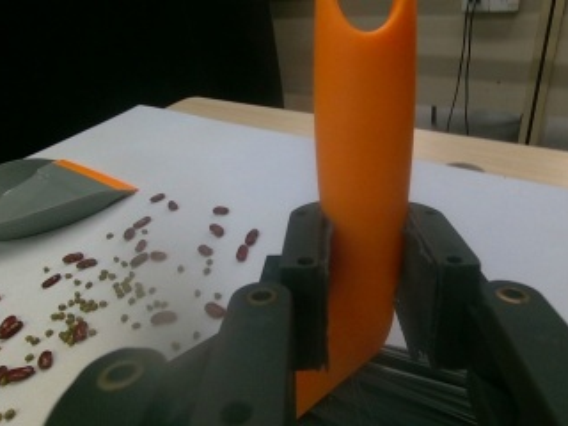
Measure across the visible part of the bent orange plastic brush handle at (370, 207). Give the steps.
Real size ≈ 1.9 cm
Edges: (322, 205), (405, 210)
Size in pixels = √((405 - 322)² + (210 - 205)²) = 83 px
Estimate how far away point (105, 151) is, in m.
0.517
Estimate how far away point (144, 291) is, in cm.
28.9
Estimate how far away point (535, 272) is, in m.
0.254
